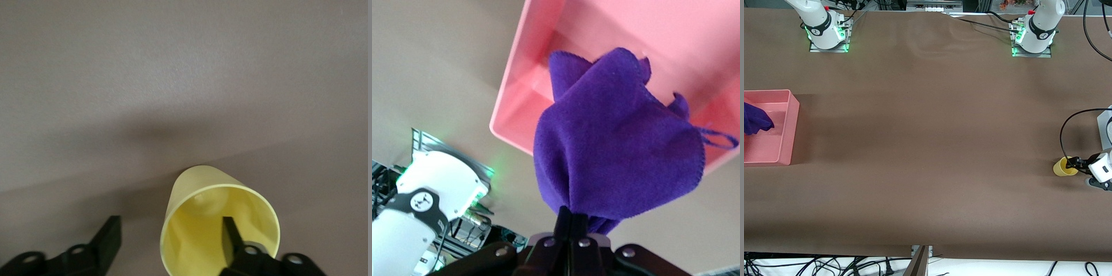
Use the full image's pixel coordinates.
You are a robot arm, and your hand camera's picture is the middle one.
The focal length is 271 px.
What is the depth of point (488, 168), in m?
0.609
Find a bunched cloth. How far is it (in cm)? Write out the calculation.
Location: (613, 145)
Endpoints: (613, 50), (623, 219)
Span in the image = sqrt((623 - 613)**2 + (219 - 50)**2) = 169 px
Physical span ~ 10.2 cm
Distance = focal length * physical span / span in the image = 271 * 10.2 / 169 = 16.4 cm
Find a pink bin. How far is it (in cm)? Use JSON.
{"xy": [518, 74], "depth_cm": 31.4}
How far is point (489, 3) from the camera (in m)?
0.336
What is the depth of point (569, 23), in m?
0.324
